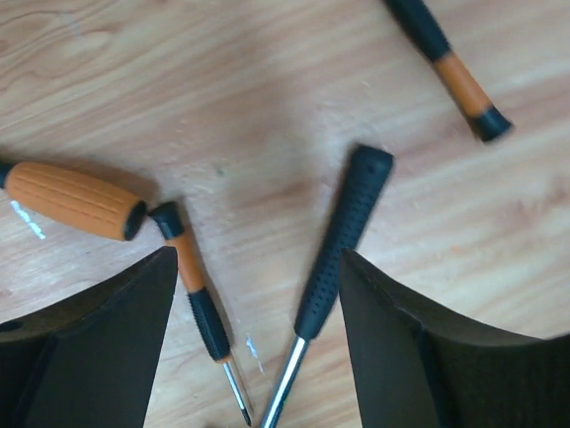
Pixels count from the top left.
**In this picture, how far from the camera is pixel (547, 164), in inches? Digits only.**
8.2

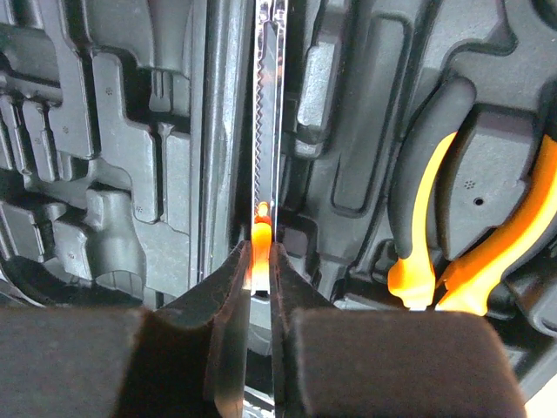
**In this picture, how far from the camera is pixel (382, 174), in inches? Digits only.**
5.7

